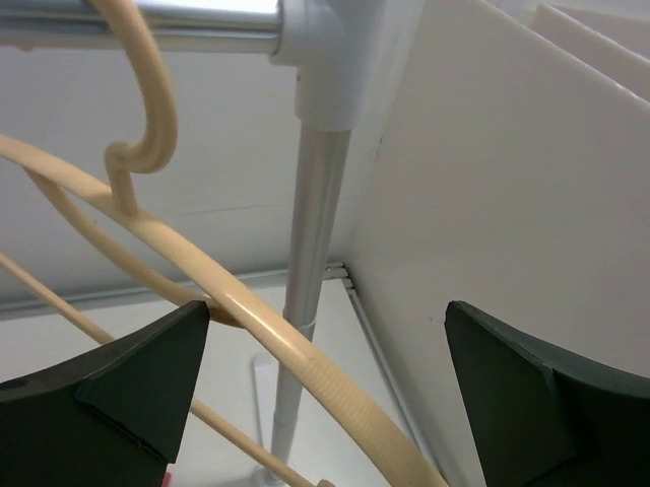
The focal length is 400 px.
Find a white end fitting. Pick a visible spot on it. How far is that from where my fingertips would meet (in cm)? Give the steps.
Where the fingertips would meet: pixel (324, 306), depth ≈ 14.9 cm
White end fitting: pixel (328, 38), depth ≈ 11.6 cm
Forward = object depth − fingertip depth = 11.6 − 14.9 = -3.3 cm
Right of the fingertips ≈ 0.2 cm
Down from the fingertips ≈ -8.3 cm
Straight-line distance = √(forward² + right² + down²) = √((-3.3)² + 0.2² + (-8.3)²) = 8.9 cm
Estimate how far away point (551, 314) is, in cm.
42.8
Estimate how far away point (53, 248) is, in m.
0.643
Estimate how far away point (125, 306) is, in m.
0.695
